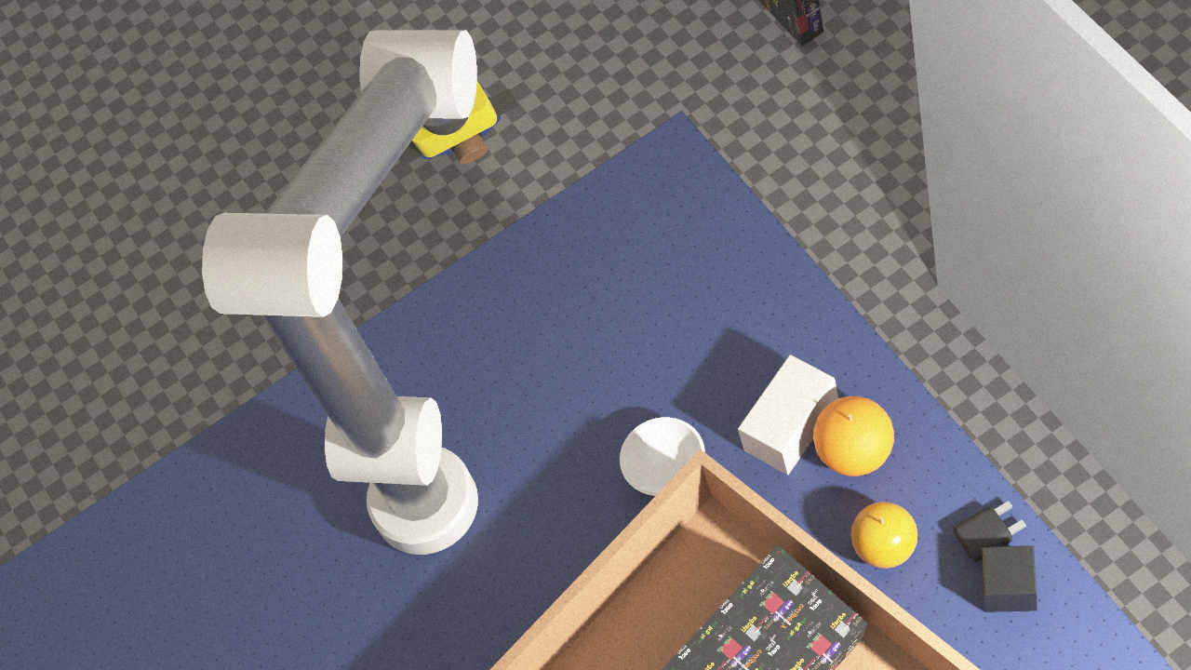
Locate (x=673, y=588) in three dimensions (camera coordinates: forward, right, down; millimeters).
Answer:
(1988, 72, 235)

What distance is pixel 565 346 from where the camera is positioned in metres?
2.133

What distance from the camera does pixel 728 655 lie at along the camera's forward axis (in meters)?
1.866

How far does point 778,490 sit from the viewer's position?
2017 millimetres

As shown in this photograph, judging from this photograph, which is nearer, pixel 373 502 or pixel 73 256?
pixel 373 502

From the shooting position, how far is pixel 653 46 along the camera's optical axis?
125.88 inches

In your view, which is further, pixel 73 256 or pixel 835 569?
pixel 73 256

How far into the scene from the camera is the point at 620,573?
1.970 metres

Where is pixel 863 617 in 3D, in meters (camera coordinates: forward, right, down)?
(1.940, 0.243, 0.255)

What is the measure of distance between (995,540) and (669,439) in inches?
12.81

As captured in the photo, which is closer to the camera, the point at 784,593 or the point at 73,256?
the point at 784,593

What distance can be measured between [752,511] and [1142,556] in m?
0.921

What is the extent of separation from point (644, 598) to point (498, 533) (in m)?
0.161

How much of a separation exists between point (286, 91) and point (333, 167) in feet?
5.213

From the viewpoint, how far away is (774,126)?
309.1 cm

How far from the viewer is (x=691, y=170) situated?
220.2 centimetres

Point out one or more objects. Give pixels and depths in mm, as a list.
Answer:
- bowl [658, 452]: 2055 mm
- box [787, 414]: 1996 mm

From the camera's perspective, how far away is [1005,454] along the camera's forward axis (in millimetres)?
2786
